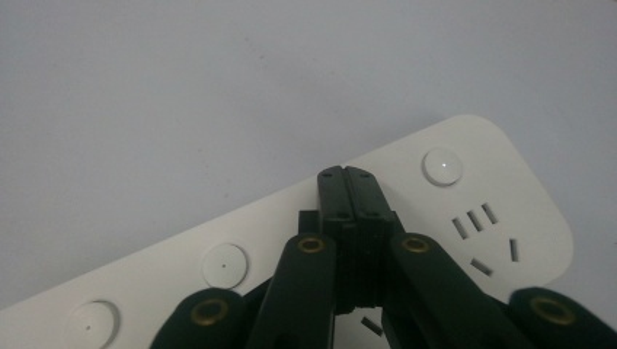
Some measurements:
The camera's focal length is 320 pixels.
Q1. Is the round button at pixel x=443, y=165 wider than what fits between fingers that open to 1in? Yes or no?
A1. no

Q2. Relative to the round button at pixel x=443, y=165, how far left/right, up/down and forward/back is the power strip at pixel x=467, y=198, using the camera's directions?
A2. right 0.3in, down 0.5in, back 0.1in

